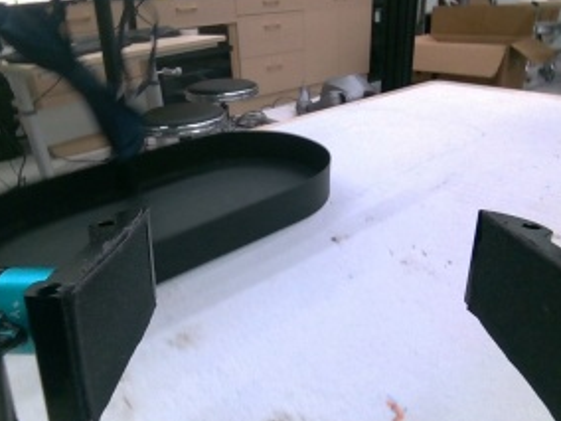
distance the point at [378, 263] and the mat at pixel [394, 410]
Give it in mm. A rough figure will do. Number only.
108
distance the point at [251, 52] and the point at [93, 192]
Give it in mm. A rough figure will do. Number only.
2818
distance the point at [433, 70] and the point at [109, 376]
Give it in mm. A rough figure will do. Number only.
2276
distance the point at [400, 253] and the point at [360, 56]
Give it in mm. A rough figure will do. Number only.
3729
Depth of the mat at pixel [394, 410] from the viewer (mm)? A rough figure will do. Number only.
180
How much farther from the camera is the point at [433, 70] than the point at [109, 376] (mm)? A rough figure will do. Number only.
2021
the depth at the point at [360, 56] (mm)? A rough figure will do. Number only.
3706
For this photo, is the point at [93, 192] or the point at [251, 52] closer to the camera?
point at [93, 192]
